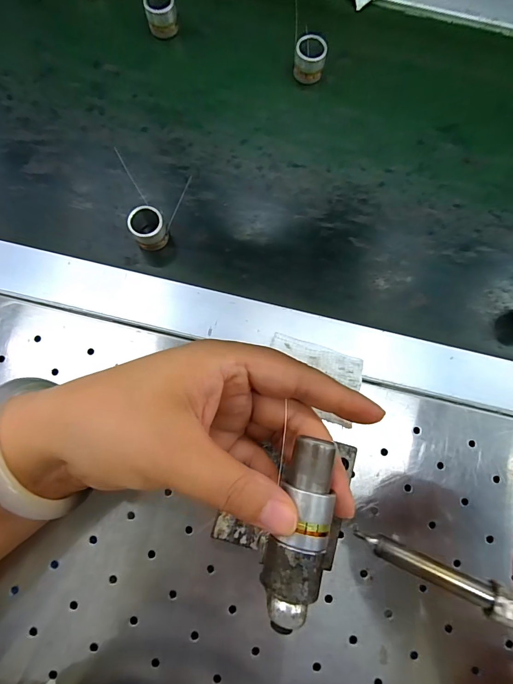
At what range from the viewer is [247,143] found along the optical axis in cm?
30.4

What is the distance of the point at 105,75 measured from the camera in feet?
1.026

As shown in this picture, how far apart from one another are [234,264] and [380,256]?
4.45 inches

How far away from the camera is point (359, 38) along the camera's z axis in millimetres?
322

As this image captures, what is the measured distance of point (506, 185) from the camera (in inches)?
11.58

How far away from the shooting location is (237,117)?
0.309 meters

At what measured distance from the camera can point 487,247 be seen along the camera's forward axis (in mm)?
286

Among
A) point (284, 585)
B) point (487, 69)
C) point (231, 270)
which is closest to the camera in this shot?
point (284, 585)

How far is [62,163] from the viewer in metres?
0.297

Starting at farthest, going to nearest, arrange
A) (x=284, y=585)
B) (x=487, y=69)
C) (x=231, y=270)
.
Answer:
(x=487, y=69), (x=231, y=270), (x=284, y=585)

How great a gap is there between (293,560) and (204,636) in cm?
17.8

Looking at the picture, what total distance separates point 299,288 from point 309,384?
12.0cm

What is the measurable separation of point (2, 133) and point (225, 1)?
0.229 meters

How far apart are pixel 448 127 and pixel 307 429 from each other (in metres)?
0.286

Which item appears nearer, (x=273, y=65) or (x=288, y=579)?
(x=288, y=579)

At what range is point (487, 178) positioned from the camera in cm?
29.5

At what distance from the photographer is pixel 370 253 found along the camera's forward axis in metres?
0.282

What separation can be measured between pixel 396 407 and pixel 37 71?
0.419m

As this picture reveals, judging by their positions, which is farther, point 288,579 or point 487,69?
point 487,69

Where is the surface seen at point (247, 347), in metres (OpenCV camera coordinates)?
(-0.004, 0.003, 0.171)

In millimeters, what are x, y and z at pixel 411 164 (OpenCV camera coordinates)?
(127, -146, 300)

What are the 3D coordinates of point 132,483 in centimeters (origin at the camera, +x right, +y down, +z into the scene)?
(-5.1, 5.8, 15.0)

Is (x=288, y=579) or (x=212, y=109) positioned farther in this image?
(x=212, y=109)
